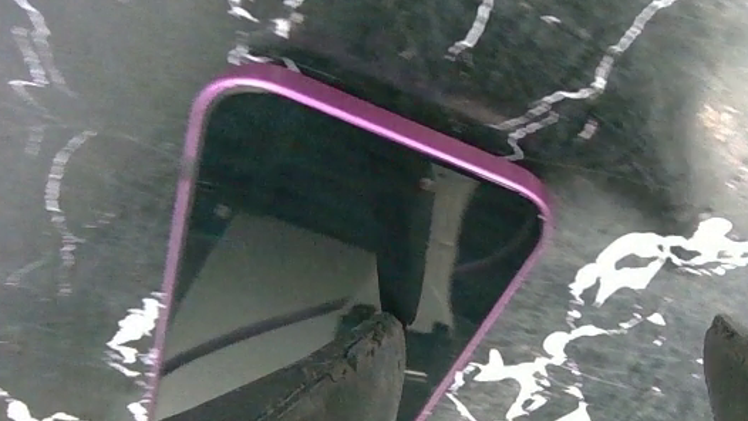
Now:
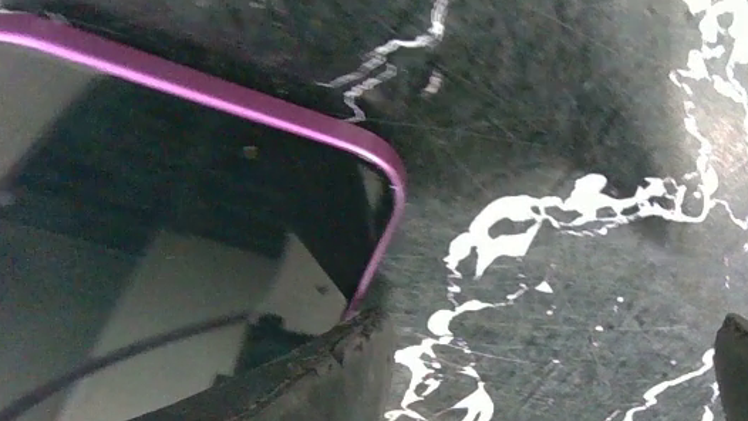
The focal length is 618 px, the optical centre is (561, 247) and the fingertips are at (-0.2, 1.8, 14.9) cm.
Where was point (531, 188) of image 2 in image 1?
[659, 227]
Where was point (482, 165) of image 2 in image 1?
[619, 204]
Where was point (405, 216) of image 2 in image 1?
[542, 245]
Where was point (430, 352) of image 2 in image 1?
[542, 370]
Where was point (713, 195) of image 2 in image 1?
out of view
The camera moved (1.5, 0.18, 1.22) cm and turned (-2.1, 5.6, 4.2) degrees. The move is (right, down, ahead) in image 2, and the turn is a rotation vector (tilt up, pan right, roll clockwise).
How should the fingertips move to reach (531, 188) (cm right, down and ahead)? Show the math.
Same point in image 1: (659, 227)
Lens distortion: small
Without the rotation = (659, 227) rotated by (2.1, -5.6, -4.2) degrees = (595, 200)
Shift in x = 595 − 531 = 64 px
Pixels from centre = 595 − 561 = 34 px
Depth = (focal length × move right − pixels from centre × move ahead) ÷ shift = (618 × 1.5 − 34 × 1.22) ÷ 64 = (927 − 41.48) ÷ 64 = 885.52 ÷ 64 = 13.8 cm
Right of the camera = (x − centre x) × depth ÷ focal length = (531 − 561) × 13.8 ÷ 618 = -0.7 cm
Down from the camera = (y − centre y) × depth ÷ focal length = (188 − 247) × 13.8 ÷ 618 = -1.3 cm
Offset = (right, down, depth) − fingertips = (-0.7, -1.3, 13.8) − (-0.2, 1.8, 14.9) = (-0.5, -3.1, -1.1) cm
Is that point where the fingertips would close? no
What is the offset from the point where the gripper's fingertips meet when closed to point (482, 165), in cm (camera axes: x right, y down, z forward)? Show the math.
Same point in image 1: (619, 204)
Lens distortion: small
Without the rotation = (619, 204) rotated by (2.1, -5.6, -4.2) degrees = (554, 179)
Shift in x = 554 − 482 = 72 px
Pixels from centre = 554 − 561 = -7 px
Depth = (focal length × move right − pixels from centre × move ahead) ÷ shift = (618 × 1.5 − (-7) × 1.22) ÷ 72 = (927 − (-8.54)) ÷ 72 = 935.54 ÷ 72 = 13.0 cm
Right of the camera = (x − centre x) × depth ÷ focal length = (482 − 561) × 13.0 ÷ 618 = -1.7 cm
Down from the camera = (y − centre y) × depth ÷ focal length = (165 − 247) × 13.0 ÷ 618 = -1.7 cm
Offset = (right, down, depth) − fingertips = (-1.7, -1.7, 13.0) − (-0.2, 1.8, 14.9) = (-1.5, -3.5, -1.9) cm
Is that point where the fingertips would close? no
